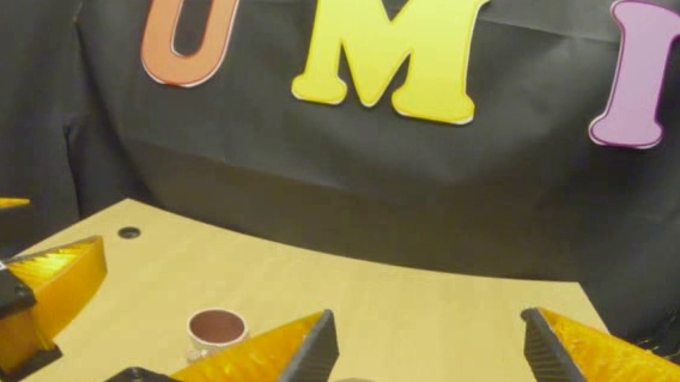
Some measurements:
What distance is the spot at (314, 146) from the camera at in cm? Leave out the unit.
=> 77.0
For the spot at (158, 198) and the spot at (287, 316), which is farther from the camera?
=> spot at (158, 198)
What's the straight distance from the spot at (314, 146) over to the spot at (587, 157) in cm? Leave out the unit.
=> 52.7
Tell me the distance from the viewpoint to the spot at (580, 58). (Unit: cm) Leave out the unit.
=> 53.2
What distance separates the spot at (595, 47) from the camera in cm? Leave out the unit.
=> 51.6
How far away does the spot at (196, 280) sit from the point where this was shot in cm? Leave out the unit.
=> 66.8
Tell me how far into the scene the spot at (587, 157) sits, measured from the camera. (Unit: cm) Leave out the unit.
=> 58.4
